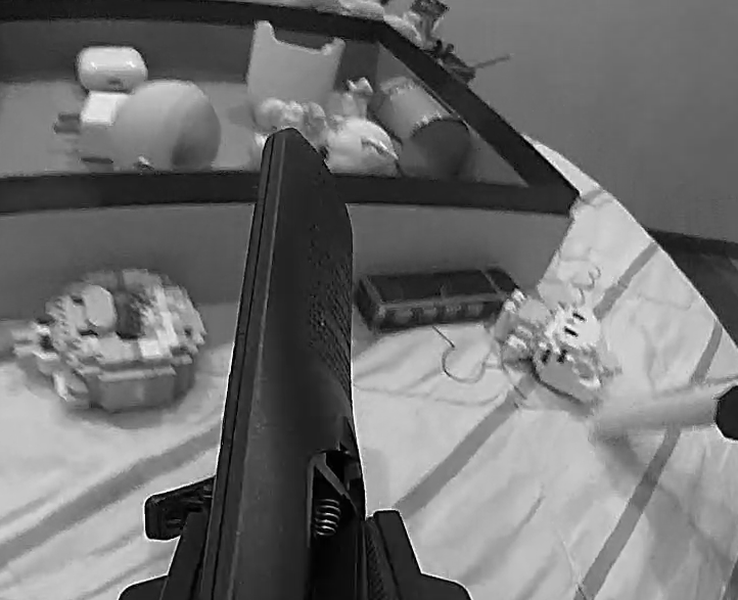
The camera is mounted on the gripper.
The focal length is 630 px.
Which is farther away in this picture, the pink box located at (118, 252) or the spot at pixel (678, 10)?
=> Between the pink box located at (118, 252) and the spot at pixel (678, 10), the more distant from the lens is the spot at pixel (678, 10).
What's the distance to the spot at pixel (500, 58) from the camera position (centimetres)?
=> Relative to the camera, the spot at pixel (500, 58) sits at a depth of 148.6 cm.
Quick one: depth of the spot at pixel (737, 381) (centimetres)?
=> The camera sees the spot at pixel (737, 381) at a depth of 20.0 cm.
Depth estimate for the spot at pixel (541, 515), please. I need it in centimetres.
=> The spot at pixel (541, 515) appears at a camera distance of 21.3 cm.
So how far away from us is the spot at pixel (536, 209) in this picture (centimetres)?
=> Along the camera's viewing axis, the spot at pixel (536, 209) is 28.9 cm out.
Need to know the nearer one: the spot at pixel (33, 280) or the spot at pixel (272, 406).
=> For the spot at pixel (33, 280) versus the spot at pixel (272, 406), closer to the camera is the spot at pixel (272, 406).
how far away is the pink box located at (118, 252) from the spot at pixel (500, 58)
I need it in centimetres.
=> The straight-line distance between the spot at pixel (500, 58) and the pink box located at (118, 252) is 146.9 cm.
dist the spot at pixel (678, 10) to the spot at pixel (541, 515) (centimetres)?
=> From the spot at pixel (678, 10) to the spot at pixel (541, 515) it is 183.5 cm.
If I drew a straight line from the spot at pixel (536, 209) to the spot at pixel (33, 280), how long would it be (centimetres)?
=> The distance of the spot at pixel (536, 209) from the spot at pixel (33, 280) is about 21.9 cm.
